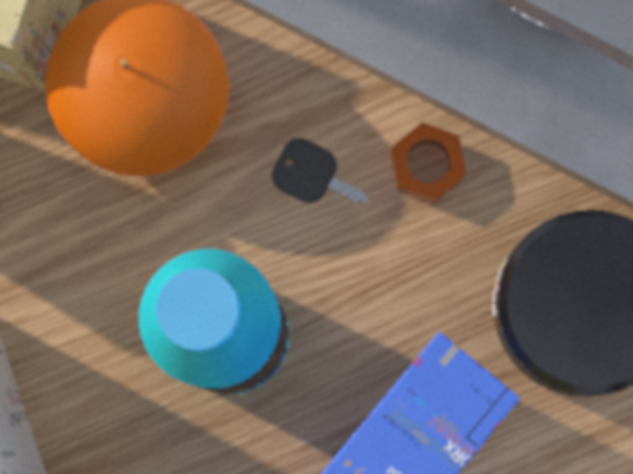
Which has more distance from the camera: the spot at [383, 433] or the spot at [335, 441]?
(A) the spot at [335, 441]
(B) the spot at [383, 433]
A
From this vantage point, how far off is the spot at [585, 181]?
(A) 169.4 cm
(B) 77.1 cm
B
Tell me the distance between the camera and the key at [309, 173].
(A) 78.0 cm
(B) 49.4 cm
A
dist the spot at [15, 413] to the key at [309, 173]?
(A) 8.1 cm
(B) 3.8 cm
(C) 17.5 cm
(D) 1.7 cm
C
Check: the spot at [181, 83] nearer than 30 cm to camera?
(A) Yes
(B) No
B
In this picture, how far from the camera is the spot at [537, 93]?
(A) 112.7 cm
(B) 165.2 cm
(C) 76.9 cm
C
